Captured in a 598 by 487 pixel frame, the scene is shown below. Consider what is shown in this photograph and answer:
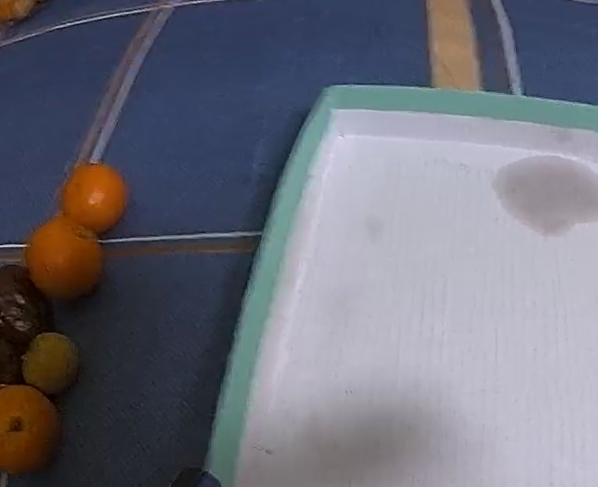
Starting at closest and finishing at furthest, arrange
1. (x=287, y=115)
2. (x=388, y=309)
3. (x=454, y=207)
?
(x=388, y=309)
(x=454, y=207)
(x=287, y=115)

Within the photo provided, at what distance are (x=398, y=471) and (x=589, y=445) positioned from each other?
0.227 feet

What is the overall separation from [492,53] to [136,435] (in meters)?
0.272

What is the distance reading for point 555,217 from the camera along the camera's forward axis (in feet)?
0.772

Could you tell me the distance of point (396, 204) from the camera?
252mm

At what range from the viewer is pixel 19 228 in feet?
0.964

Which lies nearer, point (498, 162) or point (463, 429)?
point (463, 429)

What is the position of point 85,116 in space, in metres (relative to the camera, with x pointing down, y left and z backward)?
(-0.082, 0.138, -0.341)

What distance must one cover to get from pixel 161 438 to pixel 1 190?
201mm

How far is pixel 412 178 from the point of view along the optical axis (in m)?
0.260

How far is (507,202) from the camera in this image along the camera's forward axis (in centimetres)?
24.4

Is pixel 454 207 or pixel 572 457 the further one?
pixel 454 207

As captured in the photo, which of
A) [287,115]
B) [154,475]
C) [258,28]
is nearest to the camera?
[154,475]

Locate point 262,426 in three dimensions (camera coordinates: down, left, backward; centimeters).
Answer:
(6.5, 1.5, -20.0)

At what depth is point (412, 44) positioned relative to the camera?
1.058ft

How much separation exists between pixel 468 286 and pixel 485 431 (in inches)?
2.41

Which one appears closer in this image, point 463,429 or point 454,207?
point 463,429

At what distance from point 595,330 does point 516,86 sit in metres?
0.150

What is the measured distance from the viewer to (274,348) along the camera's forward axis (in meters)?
0.215

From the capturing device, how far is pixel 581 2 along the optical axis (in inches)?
13.53

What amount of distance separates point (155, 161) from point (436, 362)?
0.184 m

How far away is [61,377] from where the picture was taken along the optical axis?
219 mm

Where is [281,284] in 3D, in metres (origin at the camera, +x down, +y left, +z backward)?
(0.016, 0.007, -0.227)
